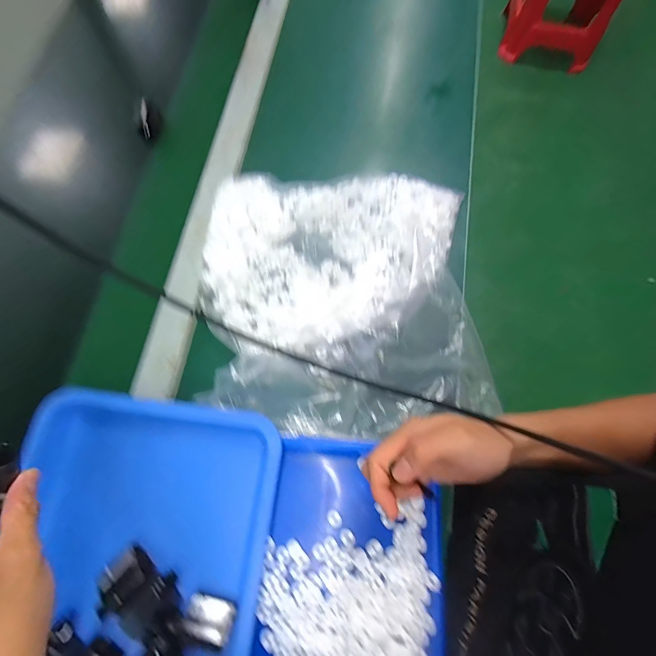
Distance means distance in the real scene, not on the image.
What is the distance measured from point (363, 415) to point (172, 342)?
0.26 metres

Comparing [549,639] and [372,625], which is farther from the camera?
[372,625]

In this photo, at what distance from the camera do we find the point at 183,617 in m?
0.32

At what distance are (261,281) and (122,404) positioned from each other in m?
0.21

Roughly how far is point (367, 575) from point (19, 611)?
287 mm

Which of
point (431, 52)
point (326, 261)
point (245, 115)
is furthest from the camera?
point (431, 52)

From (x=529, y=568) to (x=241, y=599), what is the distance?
0.26m

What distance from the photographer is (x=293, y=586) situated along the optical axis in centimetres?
35.4

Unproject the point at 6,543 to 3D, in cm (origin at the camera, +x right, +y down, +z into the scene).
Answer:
(-19.0, 12.7, 20.0)

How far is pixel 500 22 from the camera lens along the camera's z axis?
1.74m

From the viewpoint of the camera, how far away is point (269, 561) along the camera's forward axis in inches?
14.25

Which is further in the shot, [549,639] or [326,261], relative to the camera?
[326,261]

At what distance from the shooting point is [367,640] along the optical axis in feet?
1.07

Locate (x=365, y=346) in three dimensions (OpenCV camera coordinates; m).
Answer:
(0.043, 0.021, 0.387)

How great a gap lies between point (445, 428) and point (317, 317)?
22.2 cm

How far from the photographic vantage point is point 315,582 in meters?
0.35

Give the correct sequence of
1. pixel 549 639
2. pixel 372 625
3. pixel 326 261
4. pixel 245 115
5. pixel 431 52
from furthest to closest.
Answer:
pixel 431 52
pixel 245 115
pixel 326 261
pixel 372 625
pixel 549 639

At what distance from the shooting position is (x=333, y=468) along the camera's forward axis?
0.39m

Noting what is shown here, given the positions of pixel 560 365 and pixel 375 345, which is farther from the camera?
pixel 560 365

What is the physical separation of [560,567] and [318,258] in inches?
15.24

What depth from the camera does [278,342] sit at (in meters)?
0.41

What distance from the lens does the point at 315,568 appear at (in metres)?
0.36

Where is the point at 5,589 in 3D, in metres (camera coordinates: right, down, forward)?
(-0.179, 0.145, 0.187)
